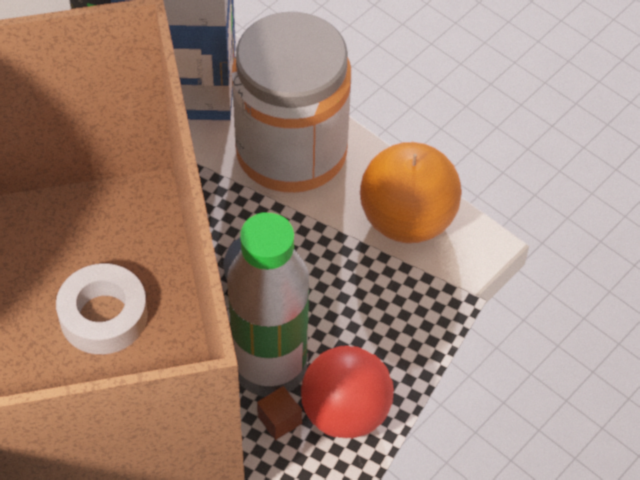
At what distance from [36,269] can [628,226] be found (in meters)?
1.282

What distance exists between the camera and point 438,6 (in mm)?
2336

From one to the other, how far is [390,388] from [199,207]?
177 mm

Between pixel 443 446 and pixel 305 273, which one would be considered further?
pixel 443 446

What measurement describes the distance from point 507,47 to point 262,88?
4.577 feet

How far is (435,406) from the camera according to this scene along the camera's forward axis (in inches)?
76.63

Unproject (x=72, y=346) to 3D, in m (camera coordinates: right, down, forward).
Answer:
(-0.160, 0.069, 0.960)

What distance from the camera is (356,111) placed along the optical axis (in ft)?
7.272

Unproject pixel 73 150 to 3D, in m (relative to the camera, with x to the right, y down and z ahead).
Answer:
(-0.166, -0.060, 1.001)

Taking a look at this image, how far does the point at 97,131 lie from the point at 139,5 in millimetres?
120

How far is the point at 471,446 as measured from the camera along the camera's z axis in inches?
75.41

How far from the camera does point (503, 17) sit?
2325 millimetres

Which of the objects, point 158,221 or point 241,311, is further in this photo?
point 158,221

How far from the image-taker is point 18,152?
991 mm

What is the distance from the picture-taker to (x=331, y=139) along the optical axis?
996 mm

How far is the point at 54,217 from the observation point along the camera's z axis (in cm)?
101.5

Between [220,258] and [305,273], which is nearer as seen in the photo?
[305,273]

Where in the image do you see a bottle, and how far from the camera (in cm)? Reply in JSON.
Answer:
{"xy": [269, 306], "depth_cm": 85.6}
